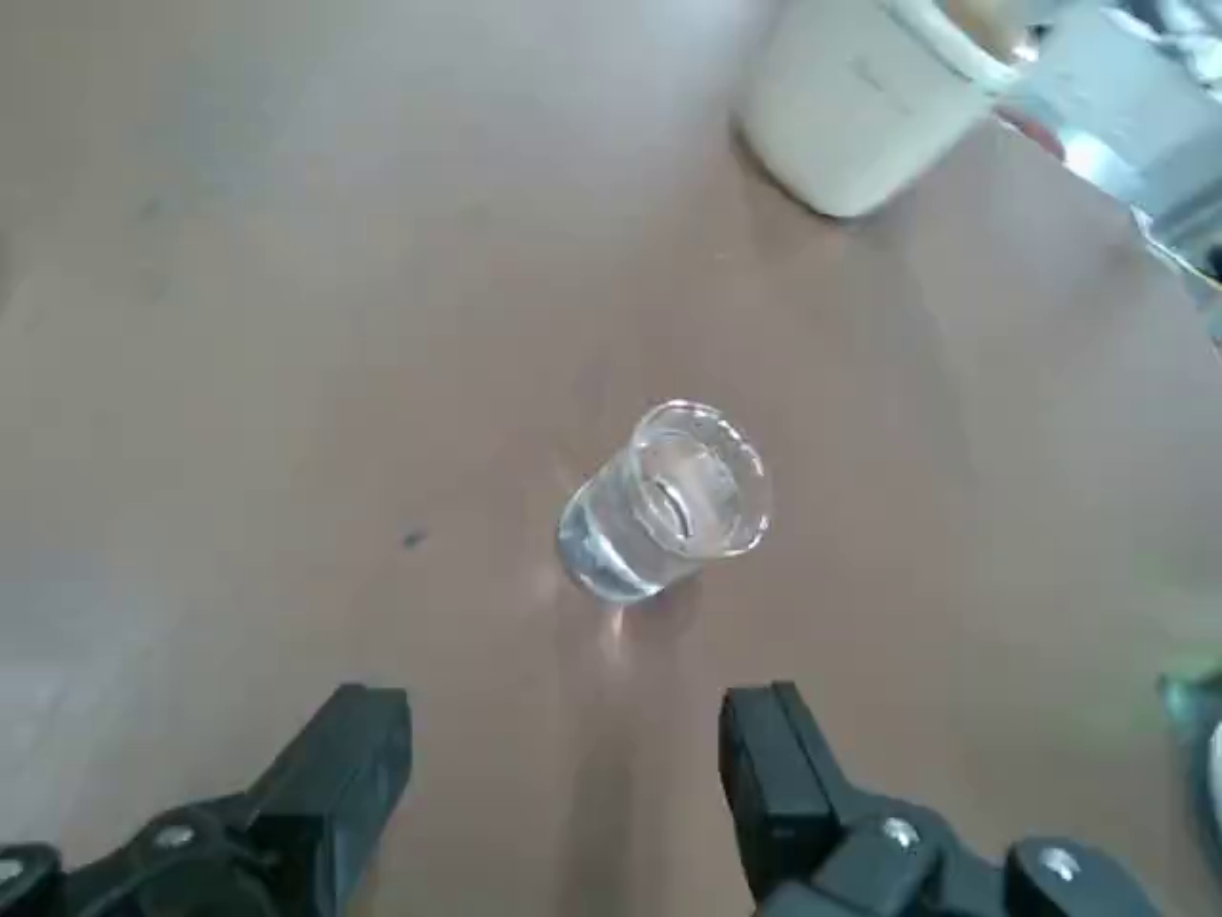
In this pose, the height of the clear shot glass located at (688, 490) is 6.6 centimetres.
